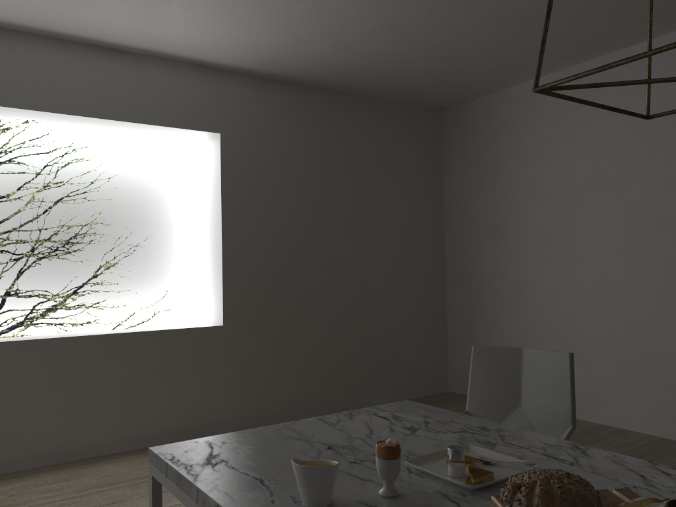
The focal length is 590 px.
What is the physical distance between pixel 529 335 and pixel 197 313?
7.83ft

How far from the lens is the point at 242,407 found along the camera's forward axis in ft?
12.7

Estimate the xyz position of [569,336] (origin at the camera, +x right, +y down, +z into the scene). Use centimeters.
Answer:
(157, 56, 397)

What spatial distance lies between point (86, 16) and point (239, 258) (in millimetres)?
1653

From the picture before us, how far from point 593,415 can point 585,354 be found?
1.30ft

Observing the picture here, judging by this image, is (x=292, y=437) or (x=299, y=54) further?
(x=299, y=54)

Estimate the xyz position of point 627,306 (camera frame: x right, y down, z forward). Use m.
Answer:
(1.80, 0.33, 3.64)

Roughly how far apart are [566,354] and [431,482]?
3.01 ft

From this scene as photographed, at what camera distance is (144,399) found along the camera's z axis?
351 centimetres

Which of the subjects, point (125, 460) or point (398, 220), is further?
point (398, 220)

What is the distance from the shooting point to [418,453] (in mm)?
1400

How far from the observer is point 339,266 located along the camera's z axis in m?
4.34

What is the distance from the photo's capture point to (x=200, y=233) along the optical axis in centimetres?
417

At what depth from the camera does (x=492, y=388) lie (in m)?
2.08

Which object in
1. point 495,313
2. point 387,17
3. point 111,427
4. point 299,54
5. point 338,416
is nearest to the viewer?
point 338,416

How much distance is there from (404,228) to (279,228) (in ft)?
3.73

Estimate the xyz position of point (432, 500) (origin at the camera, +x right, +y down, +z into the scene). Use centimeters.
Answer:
(18, 47, 111)

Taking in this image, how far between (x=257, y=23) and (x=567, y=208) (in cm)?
235

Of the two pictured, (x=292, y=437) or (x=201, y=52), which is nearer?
(x=292, y=437)

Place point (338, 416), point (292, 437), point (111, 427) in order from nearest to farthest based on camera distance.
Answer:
point (292, 437) → point (338, 416) → point (111, 427)

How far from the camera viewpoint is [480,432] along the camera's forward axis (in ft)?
5.15

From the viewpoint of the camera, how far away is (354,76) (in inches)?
160

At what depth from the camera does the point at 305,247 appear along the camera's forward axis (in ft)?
13.7
